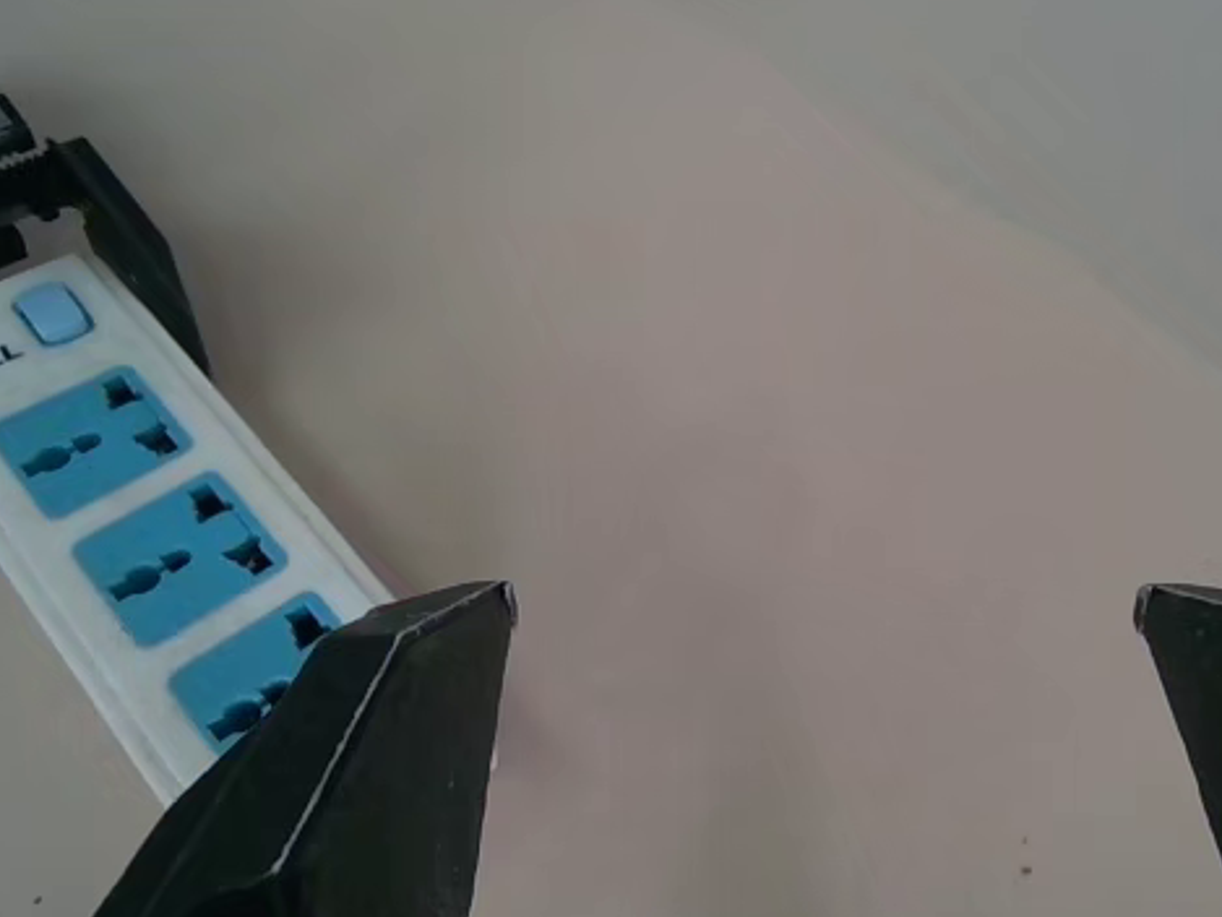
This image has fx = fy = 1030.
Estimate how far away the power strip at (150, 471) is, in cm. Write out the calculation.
True size ~ 5.7 cm
Edge pixels: (15, 585), (228, 406)
Size in pixels = sqrt((228 - 15)**2 + (585 - 406)**2) = 278 px
Depth = focal length * true size / size in pixels = 1030 * 5.7 / 278 = 21.1 cm
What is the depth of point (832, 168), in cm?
37.0
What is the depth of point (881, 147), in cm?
37.8
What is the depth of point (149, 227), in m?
0.270
